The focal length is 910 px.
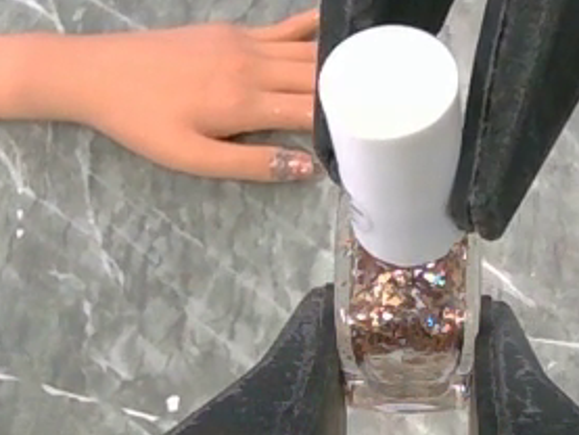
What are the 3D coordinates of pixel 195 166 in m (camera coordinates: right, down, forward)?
(-0.044, -0.025, 0.463)

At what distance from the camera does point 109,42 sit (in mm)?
477

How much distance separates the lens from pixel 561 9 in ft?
0.321

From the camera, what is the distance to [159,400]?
436 mm

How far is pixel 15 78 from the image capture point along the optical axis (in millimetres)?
474

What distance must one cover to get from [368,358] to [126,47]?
38.1 cm

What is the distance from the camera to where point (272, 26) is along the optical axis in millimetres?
490

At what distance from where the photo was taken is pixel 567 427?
88 mm

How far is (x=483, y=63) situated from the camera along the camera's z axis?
0.338 feet

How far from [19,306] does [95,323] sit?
3.9cm

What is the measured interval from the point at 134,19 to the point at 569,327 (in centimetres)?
29.2

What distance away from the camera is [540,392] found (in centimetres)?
10.0

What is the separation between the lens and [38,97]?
0.476 meters

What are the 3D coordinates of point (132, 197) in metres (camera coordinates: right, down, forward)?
(-0.076, -0.010, 0.481)

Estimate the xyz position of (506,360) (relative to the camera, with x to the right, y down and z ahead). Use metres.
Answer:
(0.028, 0.018, 0.111)
